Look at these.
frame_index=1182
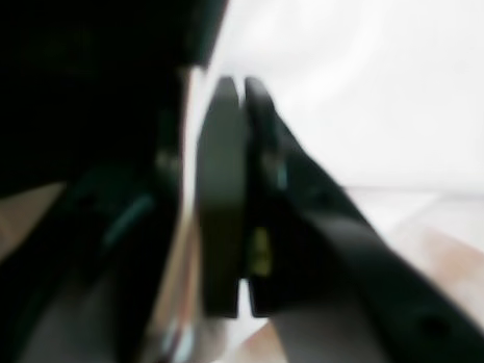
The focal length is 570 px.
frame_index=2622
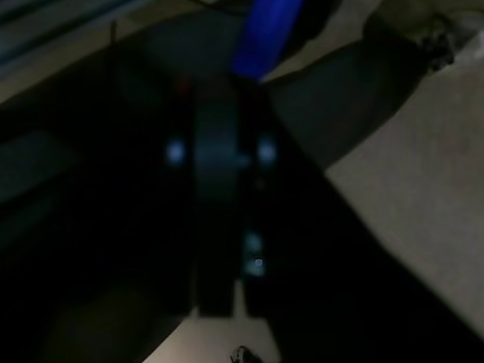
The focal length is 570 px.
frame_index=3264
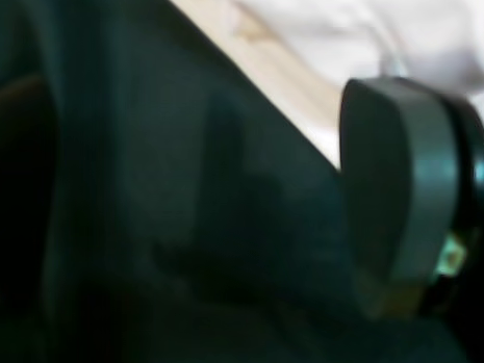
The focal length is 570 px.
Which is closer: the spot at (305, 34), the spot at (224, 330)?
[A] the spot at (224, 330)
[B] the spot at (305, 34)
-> B
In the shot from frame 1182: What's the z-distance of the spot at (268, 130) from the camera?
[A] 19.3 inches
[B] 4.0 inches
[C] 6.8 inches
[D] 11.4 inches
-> B
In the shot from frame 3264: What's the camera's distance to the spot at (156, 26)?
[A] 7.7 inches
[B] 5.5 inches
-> A
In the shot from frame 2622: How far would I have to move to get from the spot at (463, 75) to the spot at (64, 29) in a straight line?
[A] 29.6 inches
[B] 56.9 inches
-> A
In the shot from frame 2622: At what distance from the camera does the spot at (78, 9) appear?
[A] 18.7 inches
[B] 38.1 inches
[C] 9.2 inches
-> A
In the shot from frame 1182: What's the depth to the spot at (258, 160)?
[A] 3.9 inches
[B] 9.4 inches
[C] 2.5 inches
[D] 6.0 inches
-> A
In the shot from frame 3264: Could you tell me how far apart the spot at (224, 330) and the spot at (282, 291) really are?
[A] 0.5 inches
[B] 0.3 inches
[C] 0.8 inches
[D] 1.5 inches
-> D
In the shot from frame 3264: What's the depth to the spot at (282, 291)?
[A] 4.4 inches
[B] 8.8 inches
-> B
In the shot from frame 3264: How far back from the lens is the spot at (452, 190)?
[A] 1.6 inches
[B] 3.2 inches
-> B
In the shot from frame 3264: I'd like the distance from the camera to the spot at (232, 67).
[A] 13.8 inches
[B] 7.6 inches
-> B
